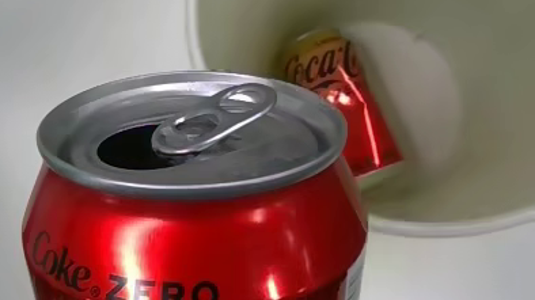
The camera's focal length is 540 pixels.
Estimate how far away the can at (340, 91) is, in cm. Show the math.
Real size ≈ 12.7 cm
Opposite edges: (299, 36), (397, 169)
Apparent size = √((397 - 299)² + (169 - 36)²) = 165 px
Distance from the camera = focal length × real size / apparent size = 540 × 12.7 / 165 = 41.6 cm
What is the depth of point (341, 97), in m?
0.380
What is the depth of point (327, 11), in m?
0.428
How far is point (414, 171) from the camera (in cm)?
43.5
